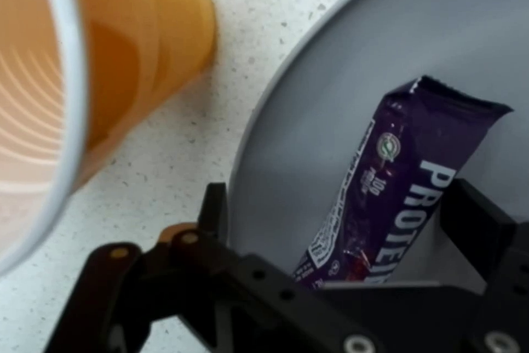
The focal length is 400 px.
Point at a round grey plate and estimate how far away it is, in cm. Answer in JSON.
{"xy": [283, 178], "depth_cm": 17.6}
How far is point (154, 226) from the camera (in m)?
0.20
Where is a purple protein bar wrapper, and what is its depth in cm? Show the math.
Pixel: (387, 199)
Opposite edges: (354, 157), (431, 214)
Size in pixels = sqrt((431 - 354)^2 + (214 - 157)^2) = 96 px
True size: about 3.5 cm
Depth = focal length * true size / size in pixels = 400 * 3.5 / 96 = 14.6 cm
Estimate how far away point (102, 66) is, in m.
0.06
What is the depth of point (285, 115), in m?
0.17
